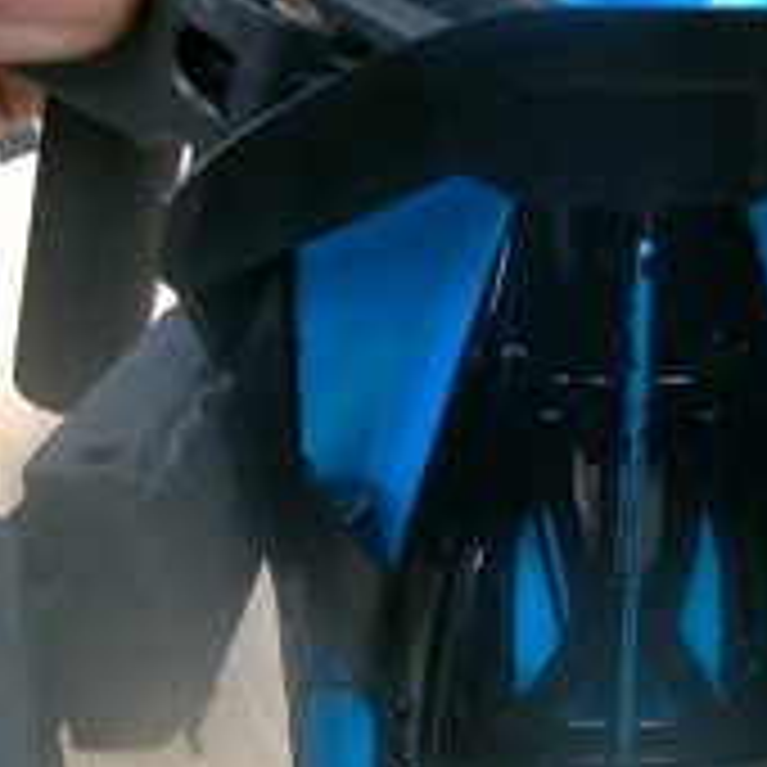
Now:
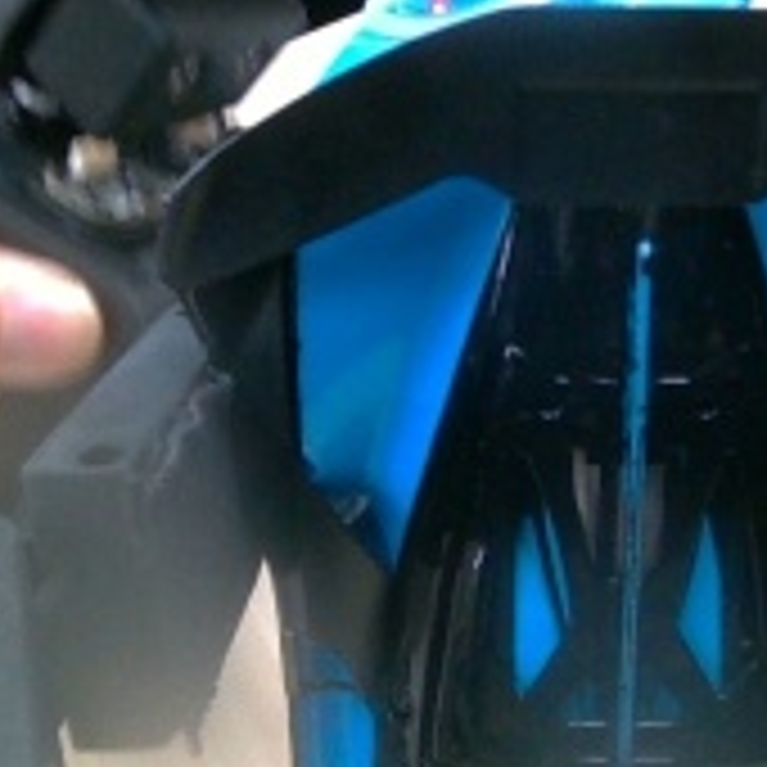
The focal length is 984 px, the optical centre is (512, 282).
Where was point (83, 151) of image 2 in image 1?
hidden
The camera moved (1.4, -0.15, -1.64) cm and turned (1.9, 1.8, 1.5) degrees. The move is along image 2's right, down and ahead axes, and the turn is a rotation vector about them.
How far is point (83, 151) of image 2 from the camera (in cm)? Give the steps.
In image 1: hidden, so can't triangulate
Estimated depth ≈ 17.0 cm
